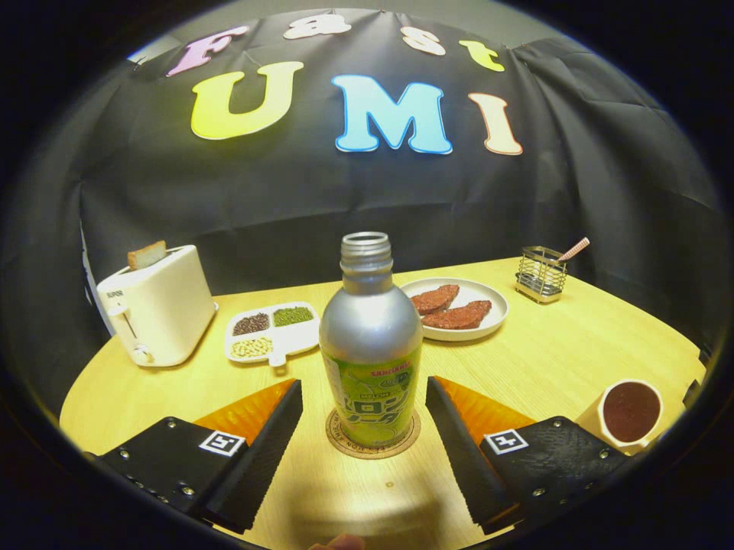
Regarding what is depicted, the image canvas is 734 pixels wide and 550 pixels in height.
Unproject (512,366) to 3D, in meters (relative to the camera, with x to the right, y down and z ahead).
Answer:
(0.183, 0.129, 0.256)

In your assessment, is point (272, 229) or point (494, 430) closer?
point (494, 430)

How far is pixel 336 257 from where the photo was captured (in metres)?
0.62

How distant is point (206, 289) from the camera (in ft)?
1.34

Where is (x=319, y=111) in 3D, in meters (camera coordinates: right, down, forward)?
(-0.119, -0.476, 0.493)

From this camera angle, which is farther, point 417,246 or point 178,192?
point 417,246

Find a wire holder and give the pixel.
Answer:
[542,272]

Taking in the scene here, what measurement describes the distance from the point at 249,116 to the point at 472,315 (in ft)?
2.29

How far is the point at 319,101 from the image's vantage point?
1.584ft

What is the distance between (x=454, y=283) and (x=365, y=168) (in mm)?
380

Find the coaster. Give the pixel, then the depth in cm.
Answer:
(372,445), 16.4 cm

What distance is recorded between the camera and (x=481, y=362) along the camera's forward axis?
0.27 meters

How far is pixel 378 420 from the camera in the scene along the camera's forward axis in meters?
0.14

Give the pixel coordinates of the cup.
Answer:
(628, 413)

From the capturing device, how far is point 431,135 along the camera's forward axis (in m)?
0.59

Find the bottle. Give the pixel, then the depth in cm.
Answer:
[371,340], 11.9 cm

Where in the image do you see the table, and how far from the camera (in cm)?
(558,351), 26.2 cm

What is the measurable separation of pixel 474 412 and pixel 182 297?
400 millimetres

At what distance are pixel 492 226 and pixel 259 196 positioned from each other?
68.9 centimetres

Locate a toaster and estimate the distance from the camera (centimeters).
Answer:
(157, 315), 23.4 centimeters

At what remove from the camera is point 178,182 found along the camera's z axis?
0.45 m

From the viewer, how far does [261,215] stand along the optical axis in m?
0.54

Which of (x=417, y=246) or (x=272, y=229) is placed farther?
(x=417, y=246)
